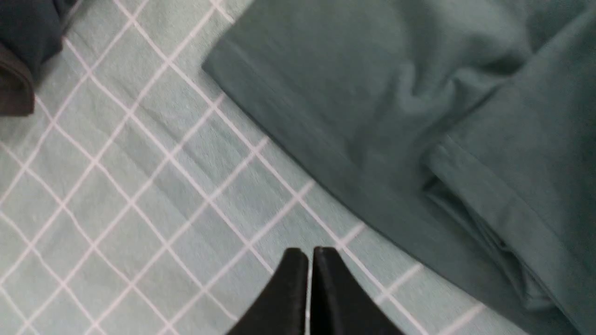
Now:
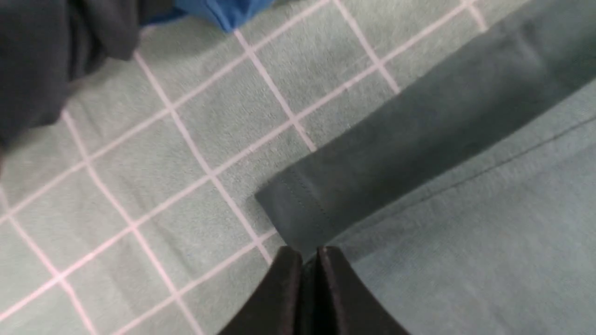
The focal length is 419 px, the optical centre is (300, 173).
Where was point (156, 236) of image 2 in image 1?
[145, 118]
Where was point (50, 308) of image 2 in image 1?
[93, 183]
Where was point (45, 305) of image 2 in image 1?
[89, 182]
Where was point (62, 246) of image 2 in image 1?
[90, 139]
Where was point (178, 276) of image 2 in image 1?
[165, 143]
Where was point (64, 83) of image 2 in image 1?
[57, 19]
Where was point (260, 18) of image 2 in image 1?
out of view
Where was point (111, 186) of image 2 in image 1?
[110, 90]
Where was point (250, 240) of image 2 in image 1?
[206, 106]
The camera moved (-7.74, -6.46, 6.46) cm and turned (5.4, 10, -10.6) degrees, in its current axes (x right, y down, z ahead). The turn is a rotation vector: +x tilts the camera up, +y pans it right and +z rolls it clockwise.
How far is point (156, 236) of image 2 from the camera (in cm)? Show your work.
Match in image 1: (145, 118)
Lens distortion: small
Without the rotation = (145, 118) rotated by (-5.4, -10, 10.6) degrees = (68, 118)
Shift in y = 118 - 236 = -118 px
Pixels from centre = 118 - 173 = -55 px
Depth = (focal length · move down - pixels from centre · move ahead) / shift = (419 · (-6.46) - (-55) · 6.46) / (-118) = (-2706.74 - (-355.3)) / (-118) = -2351.44 / (-118) = 19.9 cm
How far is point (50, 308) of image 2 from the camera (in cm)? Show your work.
Match in image 1: (93, 183)
Lens distortion: small
Without the rotation = (93, 183) rotated by (-5.4, -10, 10.6) degrees = (-10, 176)
Shift in y = 176 - 308 = -132 px
Pixels from centre = 176 - 173 = 3 px
Depth = (focal length · move down - pixels from centre · move ahead) / shift = (419 · (-6.46) - 3 · 6.46) / (-132) = (-2706.74 - 19.38) / (-132) = -2726.12 / (-132) = 20.7 cm
